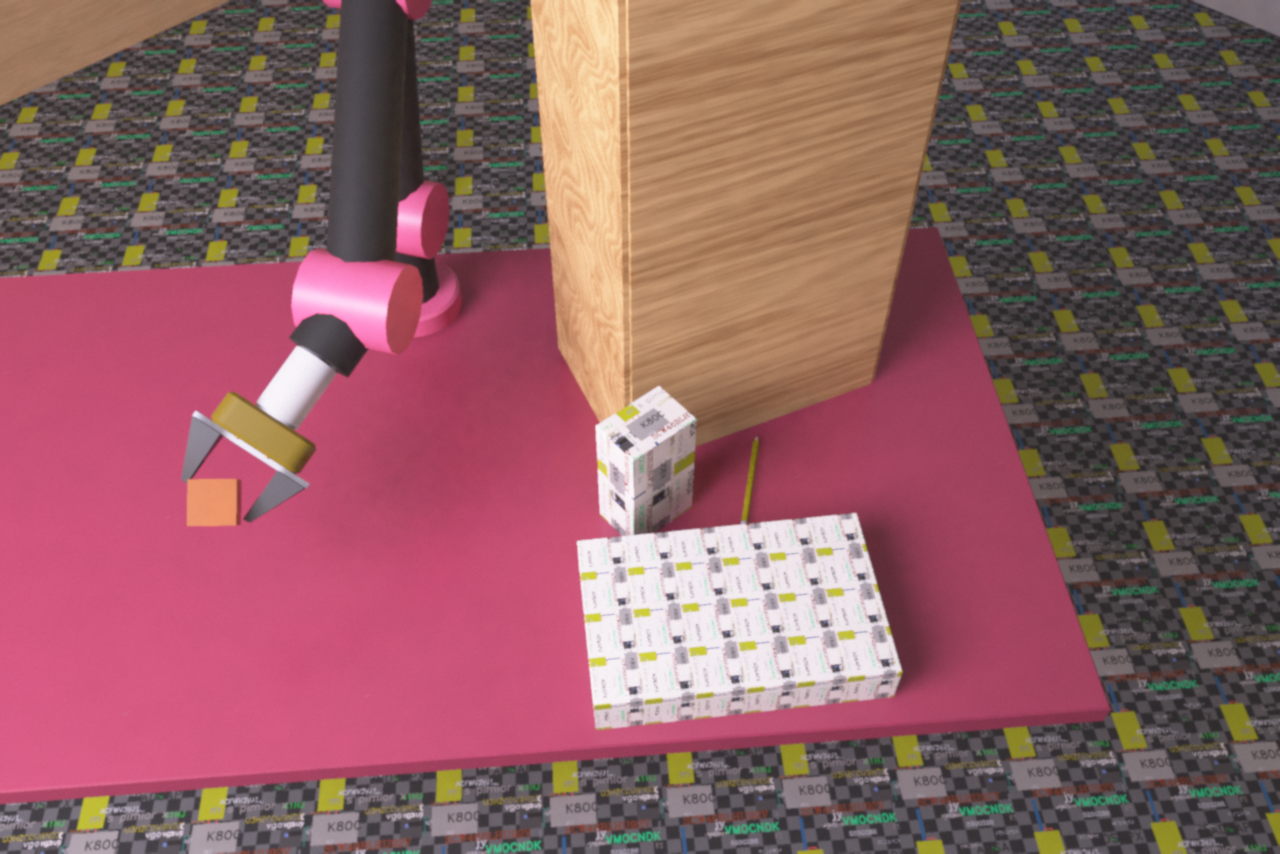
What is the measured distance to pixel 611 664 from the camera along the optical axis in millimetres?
1164

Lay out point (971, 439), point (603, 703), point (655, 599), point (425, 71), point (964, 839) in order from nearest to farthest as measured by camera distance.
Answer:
point (603, 703)
point (655, 599)
point (971, 439)
point (964, 839)
point (425, 71)

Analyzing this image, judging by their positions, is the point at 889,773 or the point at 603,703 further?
the point at 889,773

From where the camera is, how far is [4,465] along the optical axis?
54.79 inches

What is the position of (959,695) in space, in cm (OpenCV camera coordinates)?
(32.7, 27.5, 120.3)

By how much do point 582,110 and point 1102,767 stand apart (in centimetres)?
156.1

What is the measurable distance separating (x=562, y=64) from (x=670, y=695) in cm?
61.2

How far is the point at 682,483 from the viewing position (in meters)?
1.30

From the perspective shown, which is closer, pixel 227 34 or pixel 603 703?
pixel 603 703

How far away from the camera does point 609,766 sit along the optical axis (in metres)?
2.05

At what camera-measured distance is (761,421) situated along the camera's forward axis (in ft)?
4.69

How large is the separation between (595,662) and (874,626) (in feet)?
0.93

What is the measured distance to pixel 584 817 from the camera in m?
1.99

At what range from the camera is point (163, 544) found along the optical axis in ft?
4.33

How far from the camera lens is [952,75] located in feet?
11.01

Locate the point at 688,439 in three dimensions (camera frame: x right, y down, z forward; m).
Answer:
(0.051, 0.013, 1.244)

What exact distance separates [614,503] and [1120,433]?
1.62m
